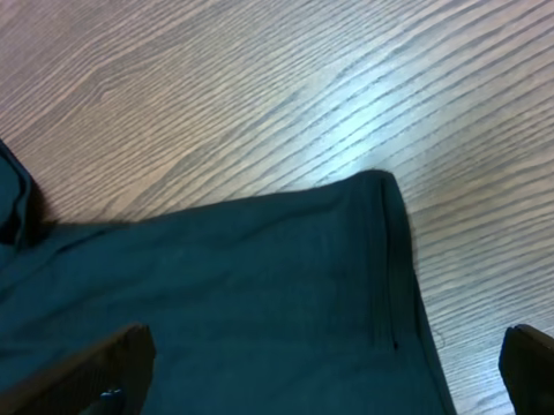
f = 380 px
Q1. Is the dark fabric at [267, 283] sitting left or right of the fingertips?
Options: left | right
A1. left

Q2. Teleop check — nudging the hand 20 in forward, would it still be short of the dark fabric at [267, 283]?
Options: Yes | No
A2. No

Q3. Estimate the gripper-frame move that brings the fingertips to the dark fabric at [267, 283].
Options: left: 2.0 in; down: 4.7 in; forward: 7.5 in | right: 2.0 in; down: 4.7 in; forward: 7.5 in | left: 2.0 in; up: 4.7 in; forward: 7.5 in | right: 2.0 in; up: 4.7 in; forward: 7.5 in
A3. left: 2.0 in; down: 4.7 in; forward: 7.5 in

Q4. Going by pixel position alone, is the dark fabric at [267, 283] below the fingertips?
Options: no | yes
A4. no

